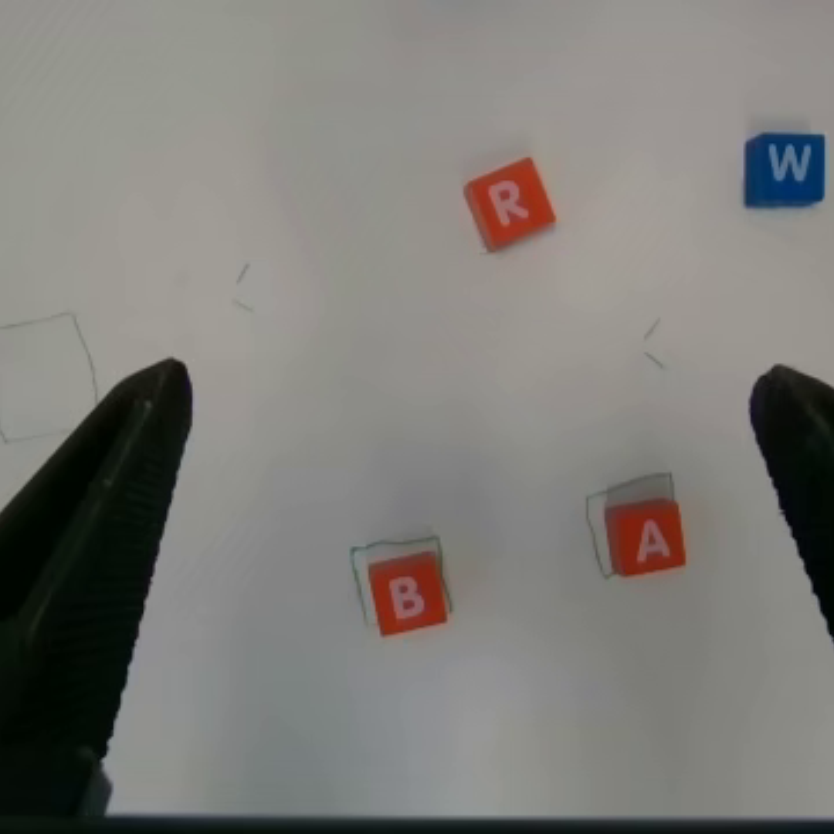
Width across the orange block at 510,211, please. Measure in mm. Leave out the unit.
30
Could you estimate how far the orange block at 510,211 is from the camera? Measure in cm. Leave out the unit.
31.7
